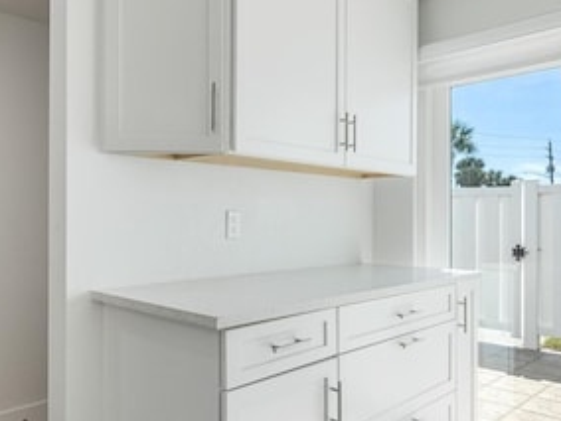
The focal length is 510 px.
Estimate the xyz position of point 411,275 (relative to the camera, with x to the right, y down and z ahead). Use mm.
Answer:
(554, 280, 2193)

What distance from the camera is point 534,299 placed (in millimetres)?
2409

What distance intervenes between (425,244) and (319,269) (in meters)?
0.65

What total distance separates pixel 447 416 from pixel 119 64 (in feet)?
6.28

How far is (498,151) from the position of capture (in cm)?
250

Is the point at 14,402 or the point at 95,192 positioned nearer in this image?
the point at 95,192

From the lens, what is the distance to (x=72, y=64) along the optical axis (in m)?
1.60

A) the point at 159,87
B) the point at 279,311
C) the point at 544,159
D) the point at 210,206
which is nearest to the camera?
the point at 279,311

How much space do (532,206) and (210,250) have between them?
1.50m

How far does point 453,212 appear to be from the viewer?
8.70 ft

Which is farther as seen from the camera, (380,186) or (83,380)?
(380,186)

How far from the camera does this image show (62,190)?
5.20ft

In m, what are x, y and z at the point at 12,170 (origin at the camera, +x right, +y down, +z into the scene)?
(-1.40, -0.21, 2.60)

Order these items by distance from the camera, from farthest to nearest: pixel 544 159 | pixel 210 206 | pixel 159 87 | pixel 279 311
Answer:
pixel 544 159 > pixel 210 206 > pixel 159 87 > pixel 279 311

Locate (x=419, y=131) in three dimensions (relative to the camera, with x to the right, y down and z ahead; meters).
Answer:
(0.72, -0.41, 2.67)

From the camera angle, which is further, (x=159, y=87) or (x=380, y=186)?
(x=380, y=186)

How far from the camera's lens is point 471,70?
2.50m

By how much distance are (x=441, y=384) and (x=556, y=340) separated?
628 mm

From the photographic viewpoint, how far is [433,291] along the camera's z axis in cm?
209

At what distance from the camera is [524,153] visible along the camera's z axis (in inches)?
95.1

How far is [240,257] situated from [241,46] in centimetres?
85

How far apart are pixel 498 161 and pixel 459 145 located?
0.22 metres

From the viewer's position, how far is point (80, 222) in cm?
160
